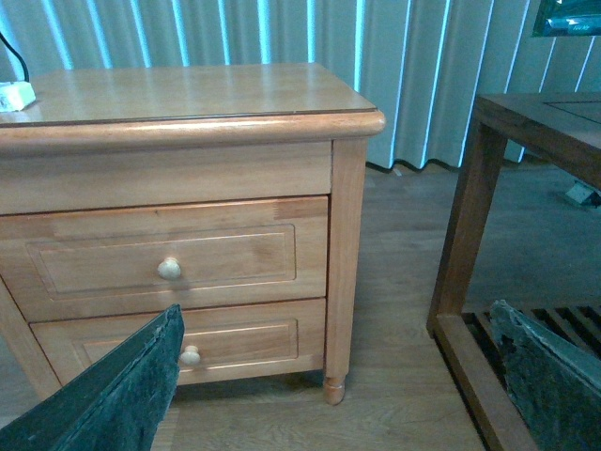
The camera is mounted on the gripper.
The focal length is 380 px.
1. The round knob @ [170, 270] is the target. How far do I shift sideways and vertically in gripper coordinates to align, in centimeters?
15.6 left and 18.0 down
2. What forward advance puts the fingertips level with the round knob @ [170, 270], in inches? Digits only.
10.4
